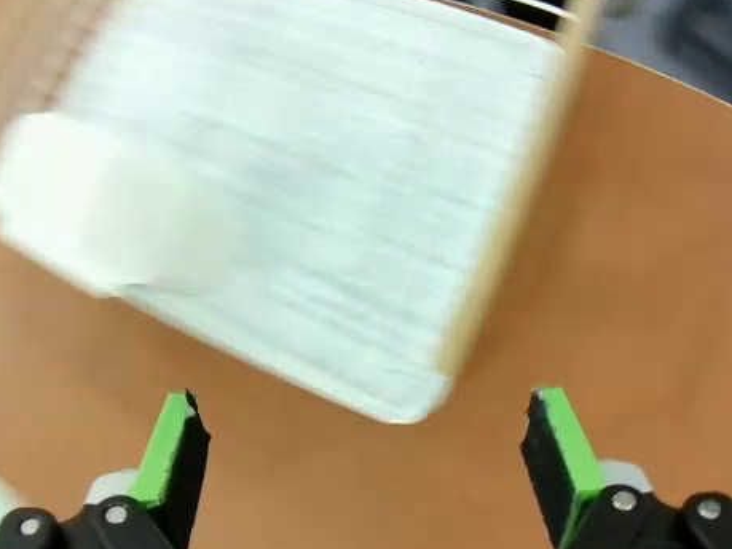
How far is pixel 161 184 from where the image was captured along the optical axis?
1.023 feet

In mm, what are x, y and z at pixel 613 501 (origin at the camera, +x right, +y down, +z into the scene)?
(46, 43, 95)

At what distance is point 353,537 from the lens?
0.405 meters

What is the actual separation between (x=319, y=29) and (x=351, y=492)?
1.277ft

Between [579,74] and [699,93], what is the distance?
0.350ft

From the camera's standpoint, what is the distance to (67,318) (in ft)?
1.588

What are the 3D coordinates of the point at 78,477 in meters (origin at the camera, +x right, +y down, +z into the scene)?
(-0.262, 0.185, 0.458)

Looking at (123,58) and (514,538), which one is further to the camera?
(123,58)

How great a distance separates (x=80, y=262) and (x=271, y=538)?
25.5 cm

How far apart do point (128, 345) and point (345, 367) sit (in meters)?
0.194

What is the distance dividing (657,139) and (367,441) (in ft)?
1.078

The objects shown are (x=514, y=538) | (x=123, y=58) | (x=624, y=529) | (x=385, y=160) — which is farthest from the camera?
(x=123, y=58)

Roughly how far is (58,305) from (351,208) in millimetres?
292

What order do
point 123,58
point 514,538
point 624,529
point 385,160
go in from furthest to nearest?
point 123,58 > point 385,160 > point 514,538 > point 624,529

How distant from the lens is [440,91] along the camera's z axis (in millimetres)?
450

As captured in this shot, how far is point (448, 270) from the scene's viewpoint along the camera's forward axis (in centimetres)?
42.5

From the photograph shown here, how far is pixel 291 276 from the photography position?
1.472 ft

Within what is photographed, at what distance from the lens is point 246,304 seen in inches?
17.79

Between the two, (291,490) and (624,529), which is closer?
(624,529)

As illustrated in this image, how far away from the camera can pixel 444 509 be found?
39.6cm

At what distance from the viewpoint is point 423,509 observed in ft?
1.308

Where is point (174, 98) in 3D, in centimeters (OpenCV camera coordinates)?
(-17.7, -16.3, 49.6)
